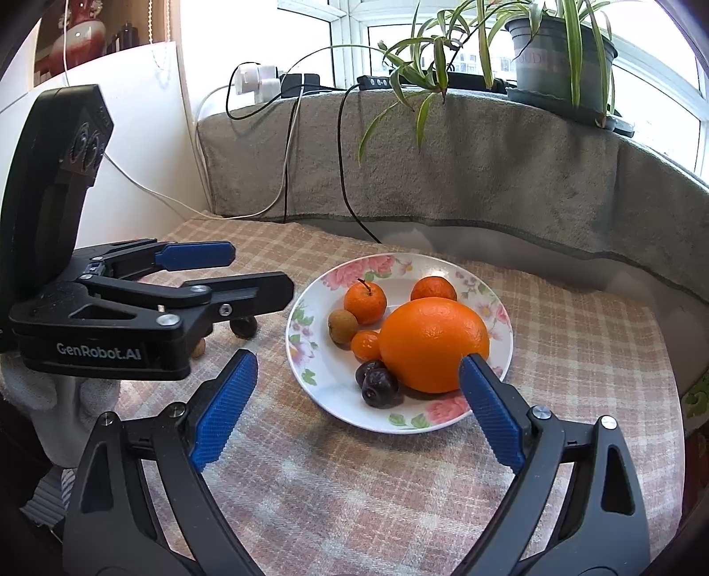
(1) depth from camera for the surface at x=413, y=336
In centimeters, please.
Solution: 16.2
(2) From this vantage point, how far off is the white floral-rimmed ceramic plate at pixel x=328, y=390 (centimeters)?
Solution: 17.1
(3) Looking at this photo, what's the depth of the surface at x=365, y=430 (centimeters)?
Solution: 17.1
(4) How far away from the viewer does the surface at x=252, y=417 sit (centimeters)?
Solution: 17.7
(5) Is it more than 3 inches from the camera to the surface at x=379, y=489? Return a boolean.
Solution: True
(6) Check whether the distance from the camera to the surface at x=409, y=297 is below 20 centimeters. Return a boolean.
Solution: False
